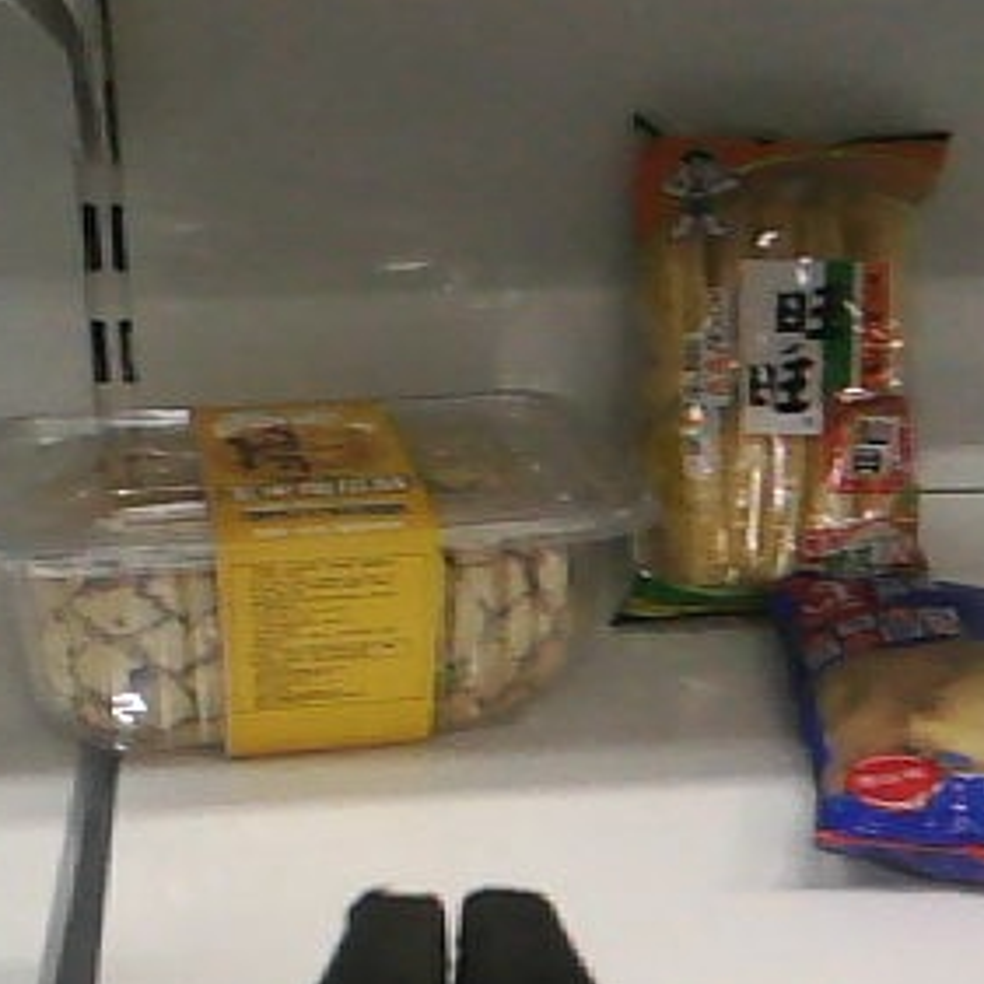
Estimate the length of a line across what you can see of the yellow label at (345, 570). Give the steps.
True size ≈ 7.4 cm
Edges: (218, 585), (444, 560)
Size in pixels = √((444 − 218)² + (585 − 560)²) = 227 px
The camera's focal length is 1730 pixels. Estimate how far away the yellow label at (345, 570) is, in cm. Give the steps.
Distance = focal length × true size / size in pixels = 1730 × 7.4 / 227 = 56.4 cm
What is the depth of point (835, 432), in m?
0.704
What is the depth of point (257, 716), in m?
0.591
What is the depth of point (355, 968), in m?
0.103
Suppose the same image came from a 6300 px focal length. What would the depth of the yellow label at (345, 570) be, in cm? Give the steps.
Distance = focal length × true size / size in pixels = 6300 × 7.4 / 227 = 205.4 cm
